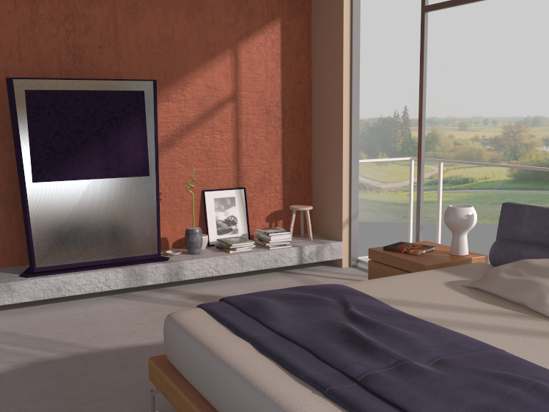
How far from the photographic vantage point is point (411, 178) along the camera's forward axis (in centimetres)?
687

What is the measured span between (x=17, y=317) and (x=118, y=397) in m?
1.89

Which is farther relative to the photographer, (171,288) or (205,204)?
(205,204)

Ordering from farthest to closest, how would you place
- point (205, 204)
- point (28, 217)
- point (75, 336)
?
1. point (205, 204)
2. point (28, 217)
3. point (75, 336)

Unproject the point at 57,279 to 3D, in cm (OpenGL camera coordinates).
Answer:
(-176, -60, -526)

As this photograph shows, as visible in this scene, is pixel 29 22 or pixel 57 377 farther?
pixel 29 22

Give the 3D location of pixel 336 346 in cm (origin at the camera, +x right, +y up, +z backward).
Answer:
(26, -58, -266)

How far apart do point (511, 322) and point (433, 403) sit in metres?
1.09

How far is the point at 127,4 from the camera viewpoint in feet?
19.2

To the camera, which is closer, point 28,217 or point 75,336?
point 75,336

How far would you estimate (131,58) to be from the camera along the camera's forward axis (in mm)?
5919

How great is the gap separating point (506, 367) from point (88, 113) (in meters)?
4.06

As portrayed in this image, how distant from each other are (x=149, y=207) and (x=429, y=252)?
246 centimetres

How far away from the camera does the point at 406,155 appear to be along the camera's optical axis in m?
22.9

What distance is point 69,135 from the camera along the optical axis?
533 centimetres

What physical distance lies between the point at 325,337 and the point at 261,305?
1.69ft

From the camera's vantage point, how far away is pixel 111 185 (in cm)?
552

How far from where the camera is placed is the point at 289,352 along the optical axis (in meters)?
2.64

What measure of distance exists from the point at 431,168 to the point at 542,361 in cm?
2080

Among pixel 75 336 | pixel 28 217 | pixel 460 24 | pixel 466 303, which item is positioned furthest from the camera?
pixel 460 24

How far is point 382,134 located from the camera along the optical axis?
75.3ft

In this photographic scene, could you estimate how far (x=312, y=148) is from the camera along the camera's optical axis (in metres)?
6.92

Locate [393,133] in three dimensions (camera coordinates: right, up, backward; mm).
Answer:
(4198, 2558, -22868)
